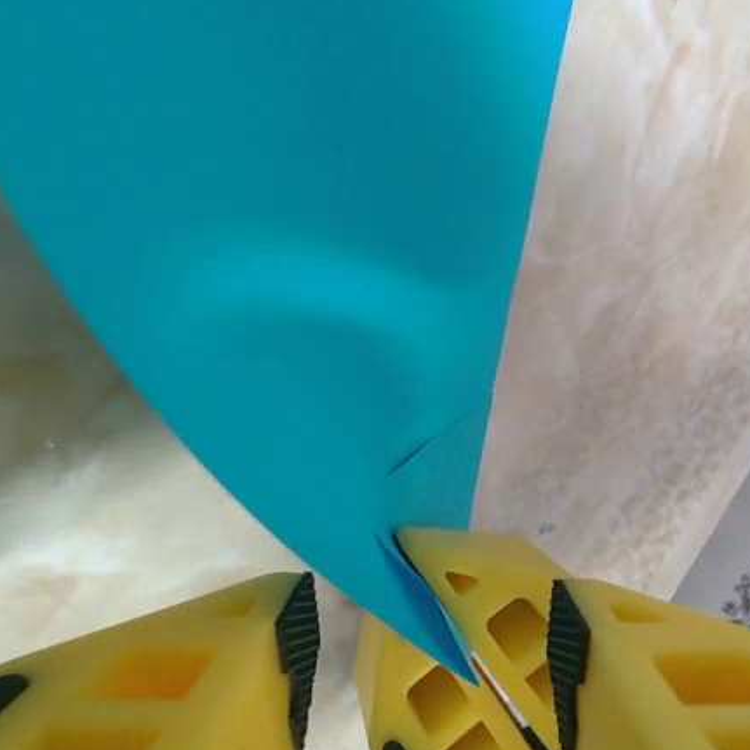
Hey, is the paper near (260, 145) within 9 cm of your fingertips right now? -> Yes
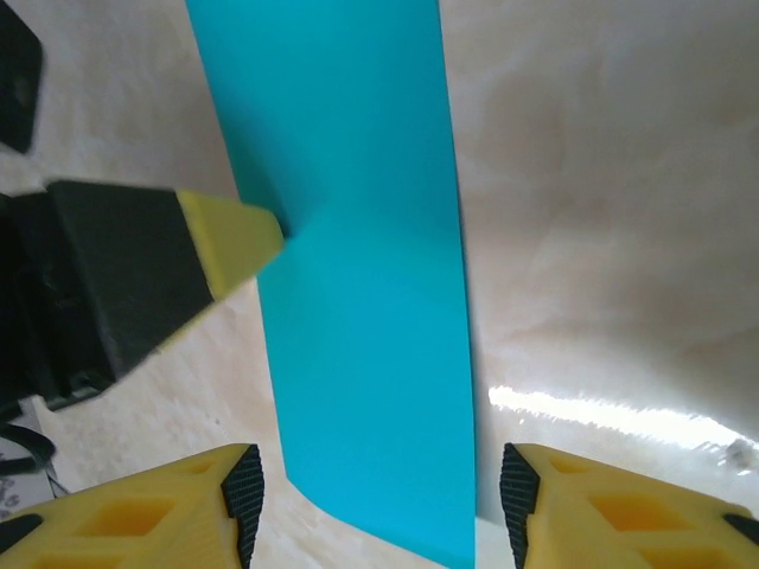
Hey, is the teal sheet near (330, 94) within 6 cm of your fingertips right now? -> No
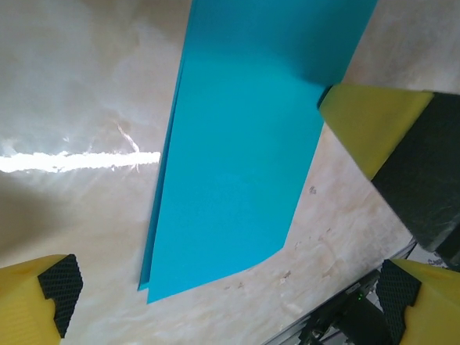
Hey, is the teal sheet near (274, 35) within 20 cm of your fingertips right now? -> Yes
